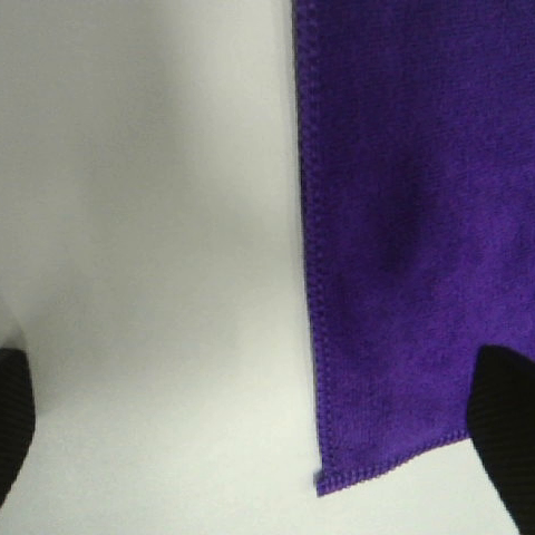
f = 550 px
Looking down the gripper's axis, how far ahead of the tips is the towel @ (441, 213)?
4.1 cm in the pointing direction.

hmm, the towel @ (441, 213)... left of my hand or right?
That's right.

